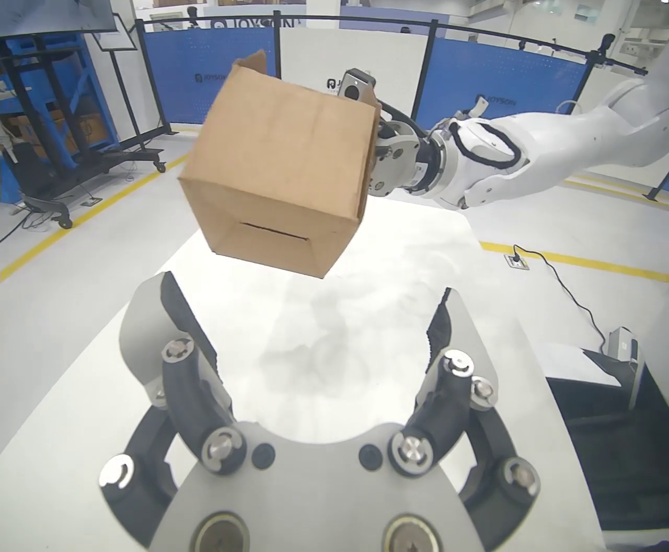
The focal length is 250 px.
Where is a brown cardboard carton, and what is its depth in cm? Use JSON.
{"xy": [275, 177], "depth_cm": 11.0}
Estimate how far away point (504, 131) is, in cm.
30.3
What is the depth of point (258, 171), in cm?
10.9
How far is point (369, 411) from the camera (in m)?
0.276
